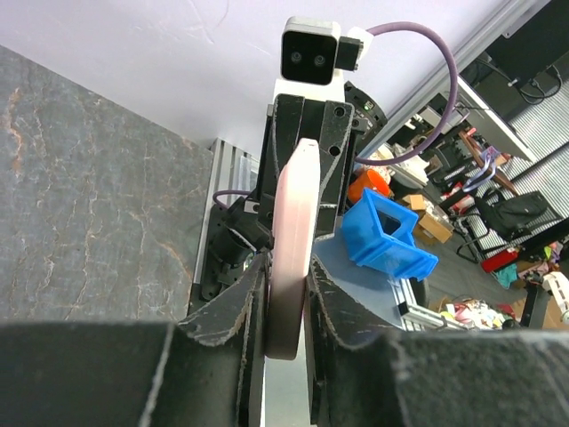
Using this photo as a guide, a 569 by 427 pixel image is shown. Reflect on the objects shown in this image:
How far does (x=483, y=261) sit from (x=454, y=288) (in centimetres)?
106.8

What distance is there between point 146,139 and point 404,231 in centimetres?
68.8

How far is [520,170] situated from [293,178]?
4.252 m

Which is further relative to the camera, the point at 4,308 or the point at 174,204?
the point at 174,204

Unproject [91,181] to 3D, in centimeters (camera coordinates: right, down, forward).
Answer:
(-30.2, -5.1, 52.7)

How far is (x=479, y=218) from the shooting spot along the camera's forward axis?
3964 mm

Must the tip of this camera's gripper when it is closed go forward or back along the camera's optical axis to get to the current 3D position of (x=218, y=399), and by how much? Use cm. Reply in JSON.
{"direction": "back", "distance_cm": 9.1}

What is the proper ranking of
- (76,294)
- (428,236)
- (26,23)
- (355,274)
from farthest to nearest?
1. (428,236)
2. (355,274)
3. (26,23)
4. (76,294)

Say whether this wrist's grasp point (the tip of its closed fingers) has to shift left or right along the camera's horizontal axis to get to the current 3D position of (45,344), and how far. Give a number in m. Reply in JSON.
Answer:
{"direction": "left", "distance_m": 0.022}

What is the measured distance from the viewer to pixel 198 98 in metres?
0.714

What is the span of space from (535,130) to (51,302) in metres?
4.263

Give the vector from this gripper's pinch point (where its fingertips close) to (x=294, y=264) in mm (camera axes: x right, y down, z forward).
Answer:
(3, -3, -40)

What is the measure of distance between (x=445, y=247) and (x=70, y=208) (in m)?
3.562

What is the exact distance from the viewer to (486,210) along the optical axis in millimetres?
3641

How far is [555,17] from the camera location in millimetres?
907

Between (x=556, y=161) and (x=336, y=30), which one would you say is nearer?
(x=336, y=30)

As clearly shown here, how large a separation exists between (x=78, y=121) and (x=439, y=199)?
3.892 meters

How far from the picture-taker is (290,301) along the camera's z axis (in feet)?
0.374

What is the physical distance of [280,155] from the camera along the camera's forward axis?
0.243 metres

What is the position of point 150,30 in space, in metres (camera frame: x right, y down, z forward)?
(-0.248, -0.328, 0.615)

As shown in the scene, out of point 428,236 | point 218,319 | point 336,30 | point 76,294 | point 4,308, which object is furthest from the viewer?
point 428,236

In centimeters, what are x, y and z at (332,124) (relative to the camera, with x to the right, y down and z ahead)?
(3.1, -6.5, 25.1)

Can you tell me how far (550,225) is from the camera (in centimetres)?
339.1

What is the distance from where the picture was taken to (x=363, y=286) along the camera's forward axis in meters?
0.793

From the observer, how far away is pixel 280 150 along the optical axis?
24.5cm

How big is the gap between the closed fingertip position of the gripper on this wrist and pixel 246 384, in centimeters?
7.9

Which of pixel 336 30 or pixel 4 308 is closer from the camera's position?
pixel 336 30
